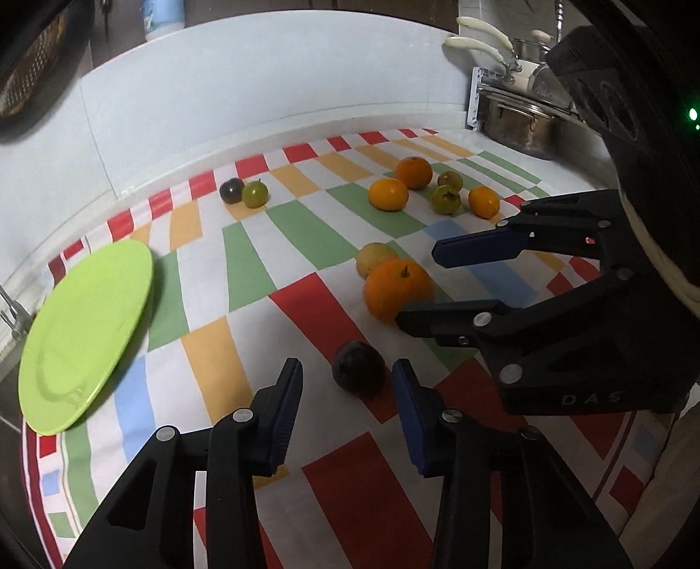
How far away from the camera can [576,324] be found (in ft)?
0.216

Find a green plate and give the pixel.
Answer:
(85, 335)

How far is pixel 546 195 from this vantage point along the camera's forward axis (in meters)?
0.284

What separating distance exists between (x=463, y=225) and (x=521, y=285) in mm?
82

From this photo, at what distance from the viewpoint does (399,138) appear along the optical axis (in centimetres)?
40.6

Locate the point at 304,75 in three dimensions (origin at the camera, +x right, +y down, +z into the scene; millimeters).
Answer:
(-64, -335, 299)

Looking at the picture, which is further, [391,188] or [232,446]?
[391,188]

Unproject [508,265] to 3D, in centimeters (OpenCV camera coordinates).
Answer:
(13.3, -2.6, 19.2)

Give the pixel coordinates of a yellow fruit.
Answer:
(373, 258)

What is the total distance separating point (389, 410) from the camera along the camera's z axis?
12.6 cm

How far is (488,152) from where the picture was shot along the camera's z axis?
36.3 cm

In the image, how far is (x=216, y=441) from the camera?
6.3cm

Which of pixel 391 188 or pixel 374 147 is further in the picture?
pixel 374 147

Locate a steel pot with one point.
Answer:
(519,125)

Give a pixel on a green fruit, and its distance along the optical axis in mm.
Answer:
[248, 192], 250 mm

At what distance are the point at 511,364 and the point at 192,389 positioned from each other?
159 millimetres

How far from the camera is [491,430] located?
6.8 centimetres

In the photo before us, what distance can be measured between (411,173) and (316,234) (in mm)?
128

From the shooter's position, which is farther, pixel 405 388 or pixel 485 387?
pixel 485 387

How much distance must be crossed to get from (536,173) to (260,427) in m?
0.516

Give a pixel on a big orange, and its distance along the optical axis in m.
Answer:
(397, 289), 0.138 m

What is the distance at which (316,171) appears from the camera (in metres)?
0.318

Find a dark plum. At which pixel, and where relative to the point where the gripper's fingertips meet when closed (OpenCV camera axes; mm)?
[358, 368], offset (5, -2, -9)
